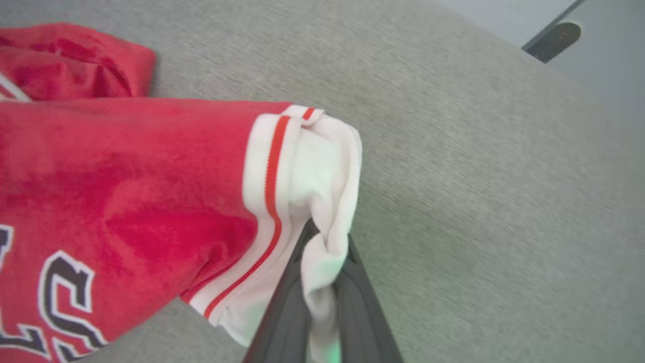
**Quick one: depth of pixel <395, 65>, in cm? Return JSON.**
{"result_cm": 17.4}

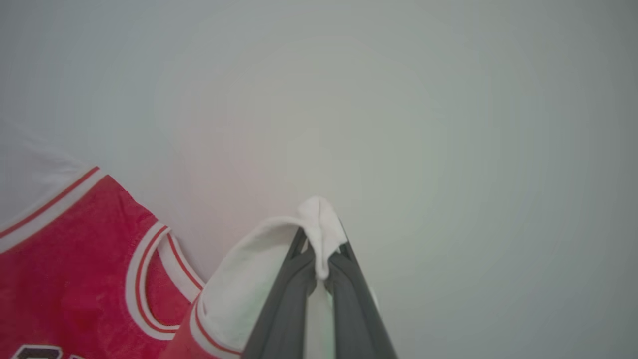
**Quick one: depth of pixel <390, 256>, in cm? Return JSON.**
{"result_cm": 21.1}

